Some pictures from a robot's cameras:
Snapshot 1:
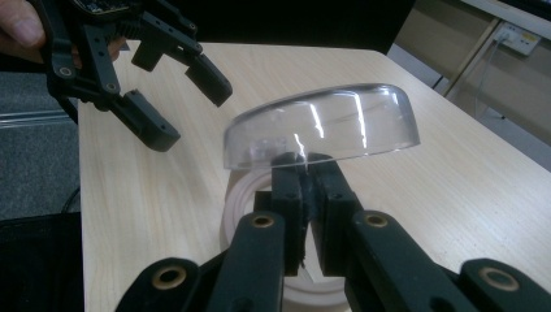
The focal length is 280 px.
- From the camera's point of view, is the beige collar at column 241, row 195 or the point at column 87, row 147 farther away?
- The point at column 87, row 147
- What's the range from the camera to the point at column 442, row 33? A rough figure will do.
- 130 centimetres
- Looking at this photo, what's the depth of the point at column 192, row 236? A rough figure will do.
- 22 centimetres
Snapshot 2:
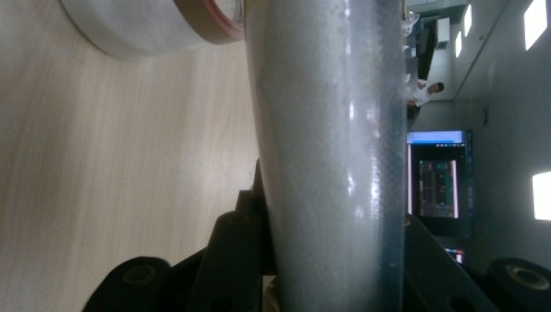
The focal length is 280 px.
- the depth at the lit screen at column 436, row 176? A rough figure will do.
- 296 centimetres
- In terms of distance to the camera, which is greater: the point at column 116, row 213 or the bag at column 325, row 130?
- The point at column 116, row 213
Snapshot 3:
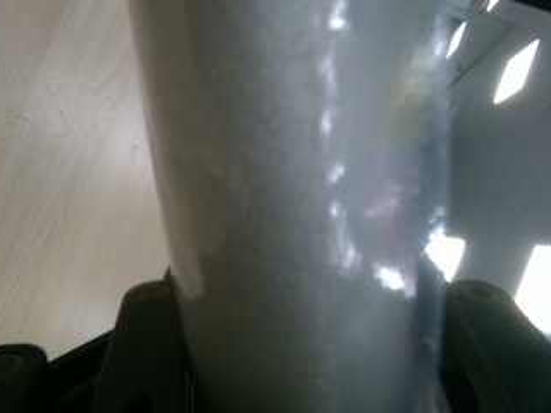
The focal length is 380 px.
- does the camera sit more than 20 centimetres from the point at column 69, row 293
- Yes
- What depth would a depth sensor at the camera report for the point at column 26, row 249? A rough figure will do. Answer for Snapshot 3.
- 24 centimetres
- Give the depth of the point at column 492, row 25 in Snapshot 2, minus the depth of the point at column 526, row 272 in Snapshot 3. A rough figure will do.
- 113 centimetres
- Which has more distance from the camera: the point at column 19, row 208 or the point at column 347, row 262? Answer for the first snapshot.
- The point at column 19, row 208
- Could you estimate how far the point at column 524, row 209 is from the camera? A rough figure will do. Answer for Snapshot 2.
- 260 centimetres
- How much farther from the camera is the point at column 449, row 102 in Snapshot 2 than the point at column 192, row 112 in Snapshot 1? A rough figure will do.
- 282 centimetres
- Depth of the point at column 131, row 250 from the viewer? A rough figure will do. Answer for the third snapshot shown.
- 42 centimetres
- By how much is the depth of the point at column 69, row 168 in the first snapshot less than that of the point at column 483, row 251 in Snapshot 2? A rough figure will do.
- 200 centimetres
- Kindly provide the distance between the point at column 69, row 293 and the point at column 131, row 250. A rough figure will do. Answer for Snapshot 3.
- 11 centimetres
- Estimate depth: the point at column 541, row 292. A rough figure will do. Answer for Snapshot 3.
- 168 centimetres
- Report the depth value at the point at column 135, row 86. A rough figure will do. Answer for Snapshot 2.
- 21 centimetres
